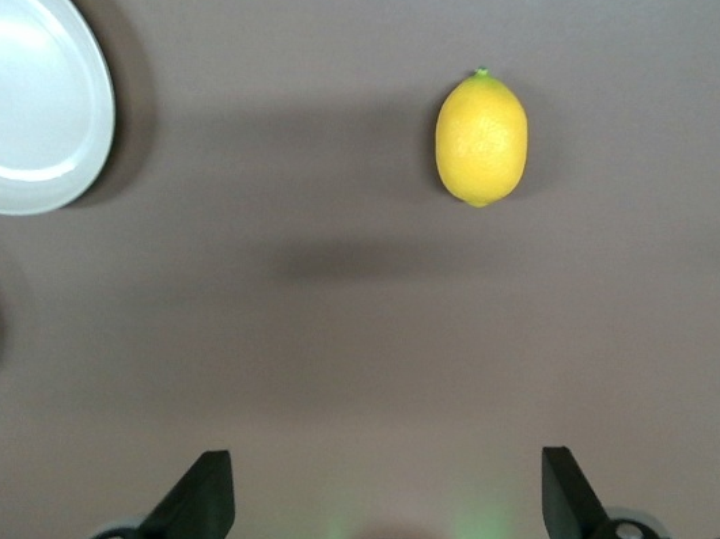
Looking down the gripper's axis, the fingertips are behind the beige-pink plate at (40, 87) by 9.9 inches.
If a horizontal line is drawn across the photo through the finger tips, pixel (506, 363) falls above it.
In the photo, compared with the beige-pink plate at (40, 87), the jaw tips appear lower.
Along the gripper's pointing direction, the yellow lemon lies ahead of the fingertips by 7.4 inches.
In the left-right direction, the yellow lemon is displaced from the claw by 2.0 inches right.
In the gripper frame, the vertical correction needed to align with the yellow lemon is 4.7 inches up.
